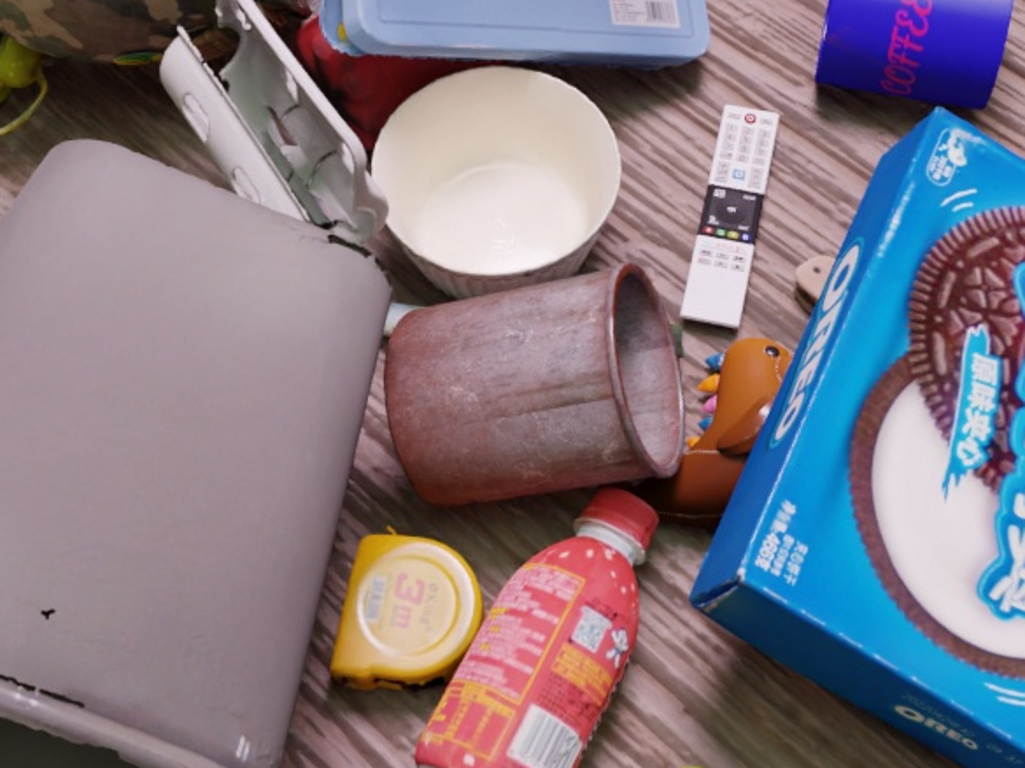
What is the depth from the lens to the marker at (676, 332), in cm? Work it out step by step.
Edges: (385, 318), (682, 335)
Real size across the line of sight: about 14.0 cm
Size in the image = sqrt((682 - 385)^2 + (335 - 318)^2) = 297 px
Focal length: about 1610 px
Distance = focal length * real size / size in the image = 1610 * 14.0 / 297 = 75.9 cm
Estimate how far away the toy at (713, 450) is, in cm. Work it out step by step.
Edges: (771, 340), (669, 518)
Real size across the line of sight: about 9.1 cm
Size in the image = sqrt((771 - 669)^2 + (518 - 340)^2) = 205 px
Distance = focal length * real size / size in the image = 1610 * 9.1 / 205 = 71.5 cm
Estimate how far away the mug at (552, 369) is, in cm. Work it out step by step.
Edges: (385, 406), (678, 365)
Real size across the line of sight: about 12.8 cm
Size in the image = sqrt((678 - 385)^2 + (406 - 365)^2) = 296 px
Distance = focal length * real size / size in the image = 1610 * 12.8 / 296 = 69.6 cm
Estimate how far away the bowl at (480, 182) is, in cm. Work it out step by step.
Edges: (372, 177), (621, 177)
Real size across the line of sight: about 11.8 cm
Size in the image = 621 - 372 = 249 px
Distance = focal length * real size / size in the image = 1610 * 11.8 / 249 = 76.3 cm
